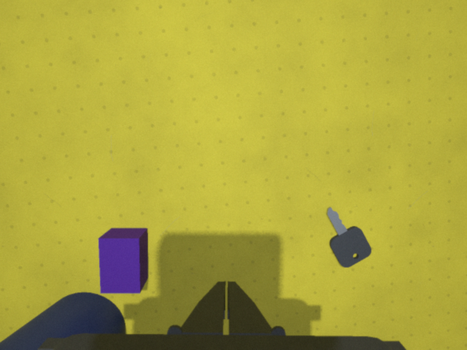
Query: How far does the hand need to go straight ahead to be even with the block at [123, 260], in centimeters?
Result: 2.5 cm
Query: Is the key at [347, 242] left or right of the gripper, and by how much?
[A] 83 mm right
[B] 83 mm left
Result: A
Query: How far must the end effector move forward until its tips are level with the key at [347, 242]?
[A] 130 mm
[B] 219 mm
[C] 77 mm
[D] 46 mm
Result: D
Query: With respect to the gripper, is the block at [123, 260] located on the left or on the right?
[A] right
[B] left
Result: B
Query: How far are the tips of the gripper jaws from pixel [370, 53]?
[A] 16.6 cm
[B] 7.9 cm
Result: A
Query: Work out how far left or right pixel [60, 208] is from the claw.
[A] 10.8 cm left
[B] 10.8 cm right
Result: A
